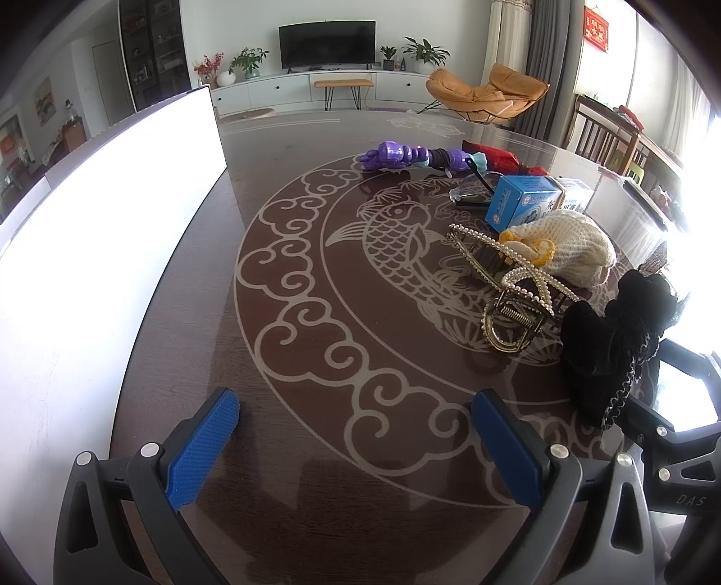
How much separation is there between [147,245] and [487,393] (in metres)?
0.209

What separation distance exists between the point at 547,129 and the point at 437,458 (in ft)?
8.992

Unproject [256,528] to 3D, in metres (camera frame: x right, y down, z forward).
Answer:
(-0.039, 0.087, 0.082)

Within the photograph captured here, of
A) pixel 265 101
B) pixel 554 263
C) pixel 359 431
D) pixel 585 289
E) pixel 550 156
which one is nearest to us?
pixel 359 431

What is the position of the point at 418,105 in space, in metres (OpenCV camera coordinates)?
(0.617, -1.967, 2.038)

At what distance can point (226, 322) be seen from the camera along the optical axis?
5.46 inches

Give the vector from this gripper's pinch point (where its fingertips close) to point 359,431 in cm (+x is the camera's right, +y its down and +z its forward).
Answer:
(0.3, 1.4, -2.3)

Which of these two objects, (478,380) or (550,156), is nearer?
(478,380)

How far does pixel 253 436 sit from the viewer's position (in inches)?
4.13

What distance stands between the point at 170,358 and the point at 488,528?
0.175 meters

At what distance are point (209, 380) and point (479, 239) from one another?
6.34 inches

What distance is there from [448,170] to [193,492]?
0.946 ft

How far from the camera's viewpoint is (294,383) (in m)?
0.120

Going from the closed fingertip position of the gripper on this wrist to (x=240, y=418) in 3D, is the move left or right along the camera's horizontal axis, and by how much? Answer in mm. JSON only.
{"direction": "left", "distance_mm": 49}

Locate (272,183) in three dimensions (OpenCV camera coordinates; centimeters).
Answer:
(-7.3, -11.7, 22.3)

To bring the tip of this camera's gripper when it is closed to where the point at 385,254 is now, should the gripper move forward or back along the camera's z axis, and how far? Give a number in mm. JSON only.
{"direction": "forward", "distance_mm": 36}

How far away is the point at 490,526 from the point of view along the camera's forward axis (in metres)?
0.079

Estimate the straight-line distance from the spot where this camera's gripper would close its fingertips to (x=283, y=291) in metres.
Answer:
0.063

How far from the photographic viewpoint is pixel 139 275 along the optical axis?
0.135m

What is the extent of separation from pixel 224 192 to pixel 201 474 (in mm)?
232

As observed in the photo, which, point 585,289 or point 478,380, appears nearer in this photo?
point 478,380

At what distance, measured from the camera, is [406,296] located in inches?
5.83

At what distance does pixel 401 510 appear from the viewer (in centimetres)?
8.8

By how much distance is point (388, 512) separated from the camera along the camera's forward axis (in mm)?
87

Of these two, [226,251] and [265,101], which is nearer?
[226,251]

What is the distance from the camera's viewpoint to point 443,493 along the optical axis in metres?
0.091

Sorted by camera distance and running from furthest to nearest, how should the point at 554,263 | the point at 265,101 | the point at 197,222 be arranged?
1. the point at 265,101
2. the point at 197,222
3. the point at 554,263
